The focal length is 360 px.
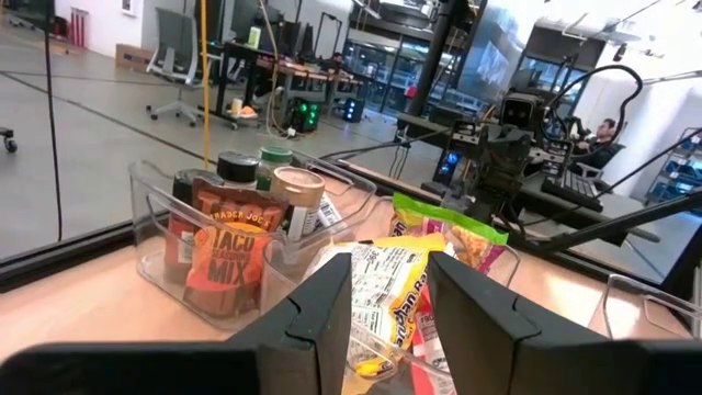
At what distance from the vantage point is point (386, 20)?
5111 mm

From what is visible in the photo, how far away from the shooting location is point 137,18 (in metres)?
5.586

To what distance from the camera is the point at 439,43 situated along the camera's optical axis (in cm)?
113.8

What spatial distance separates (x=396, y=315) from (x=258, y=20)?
4620mm

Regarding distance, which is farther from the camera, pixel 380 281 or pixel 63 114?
pixel 63 114

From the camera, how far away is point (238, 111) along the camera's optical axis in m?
4.205

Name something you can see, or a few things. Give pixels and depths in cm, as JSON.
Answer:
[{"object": "taco mix packet", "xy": [229, 258], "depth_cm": 29.0}]

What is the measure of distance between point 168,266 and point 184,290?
0.087ft

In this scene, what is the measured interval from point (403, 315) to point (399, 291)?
0.054ft

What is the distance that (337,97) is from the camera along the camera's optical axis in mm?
5743

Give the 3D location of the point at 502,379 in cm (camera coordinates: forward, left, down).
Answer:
(6.2, -2.6, 3.1)

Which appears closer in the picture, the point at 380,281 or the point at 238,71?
the point at 380,281

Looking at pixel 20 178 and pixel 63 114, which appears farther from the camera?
pixel 63 114

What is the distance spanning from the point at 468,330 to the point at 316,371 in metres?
0.035

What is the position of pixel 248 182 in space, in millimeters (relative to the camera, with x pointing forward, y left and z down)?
(392, 116, -20)

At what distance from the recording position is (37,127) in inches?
108.10

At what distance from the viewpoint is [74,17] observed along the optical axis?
5827 mm

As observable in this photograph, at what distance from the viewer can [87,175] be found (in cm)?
228.3
